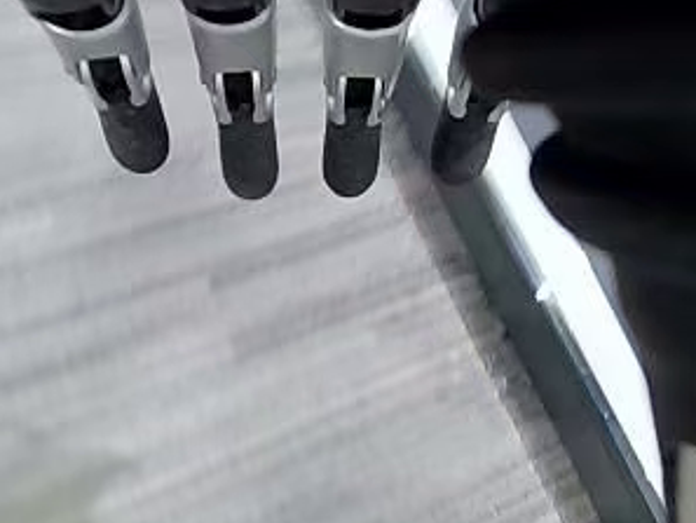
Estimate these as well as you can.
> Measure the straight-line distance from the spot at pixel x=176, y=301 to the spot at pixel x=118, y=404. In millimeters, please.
94
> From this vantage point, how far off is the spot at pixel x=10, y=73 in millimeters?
586
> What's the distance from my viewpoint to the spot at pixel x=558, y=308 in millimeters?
608
